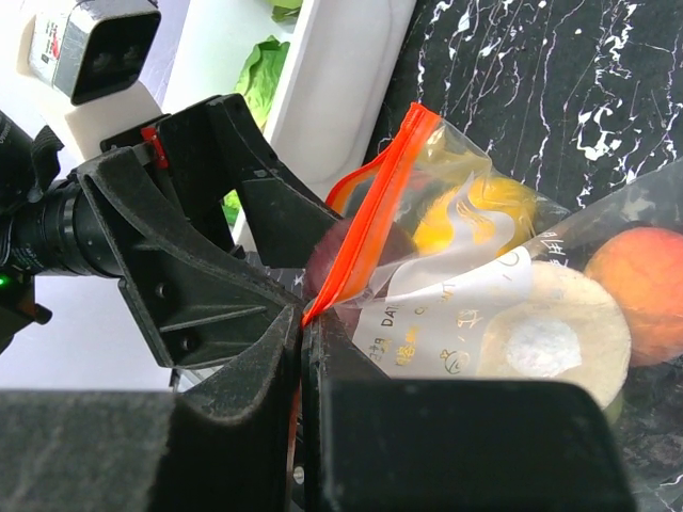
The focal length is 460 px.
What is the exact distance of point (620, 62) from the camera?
0.342 meters

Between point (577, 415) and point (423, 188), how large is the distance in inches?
5.99

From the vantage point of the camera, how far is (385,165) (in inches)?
7.05

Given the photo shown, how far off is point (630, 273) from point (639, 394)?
0.096 m

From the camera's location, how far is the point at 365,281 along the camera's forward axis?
15.2 cm

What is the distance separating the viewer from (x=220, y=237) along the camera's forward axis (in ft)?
0.855

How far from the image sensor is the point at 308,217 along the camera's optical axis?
24.7 cm

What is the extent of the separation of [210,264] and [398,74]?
1.325 feet

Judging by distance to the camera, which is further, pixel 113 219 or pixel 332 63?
pixel 332 63

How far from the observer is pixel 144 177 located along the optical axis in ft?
0.594

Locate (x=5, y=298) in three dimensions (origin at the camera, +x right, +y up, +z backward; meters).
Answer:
(-0.180, -0.023, -0.240)

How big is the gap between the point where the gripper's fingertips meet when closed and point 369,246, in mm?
30

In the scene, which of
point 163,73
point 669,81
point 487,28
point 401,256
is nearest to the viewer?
point 401,256

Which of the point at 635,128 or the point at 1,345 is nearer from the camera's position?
the point at 1,345

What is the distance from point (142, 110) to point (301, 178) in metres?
0.247

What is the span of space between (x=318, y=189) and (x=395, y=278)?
0.330 metres

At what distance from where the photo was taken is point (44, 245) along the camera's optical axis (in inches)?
9.17

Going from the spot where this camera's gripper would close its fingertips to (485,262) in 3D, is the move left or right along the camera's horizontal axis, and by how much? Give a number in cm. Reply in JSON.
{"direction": "right", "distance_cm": 6.9}

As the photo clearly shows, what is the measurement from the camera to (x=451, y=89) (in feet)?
1.493

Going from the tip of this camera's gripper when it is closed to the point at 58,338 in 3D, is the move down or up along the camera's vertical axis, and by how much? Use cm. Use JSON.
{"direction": "down", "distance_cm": 10.7}

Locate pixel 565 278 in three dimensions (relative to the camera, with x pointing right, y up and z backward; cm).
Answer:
(9.8, -1.0, -20.5)

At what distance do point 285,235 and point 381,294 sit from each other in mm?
112

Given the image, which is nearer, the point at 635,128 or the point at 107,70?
the point at 107,70

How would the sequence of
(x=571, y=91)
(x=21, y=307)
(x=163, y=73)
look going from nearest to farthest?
(x=21, y=307) → (x=571, y=91) → (x=163, y=73)

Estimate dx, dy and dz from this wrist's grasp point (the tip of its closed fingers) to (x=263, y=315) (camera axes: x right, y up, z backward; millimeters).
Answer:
(-22, -7, -48)

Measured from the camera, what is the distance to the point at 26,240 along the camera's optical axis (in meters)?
0.235

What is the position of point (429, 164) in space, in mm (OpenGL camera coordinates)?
(35, 36, -185)
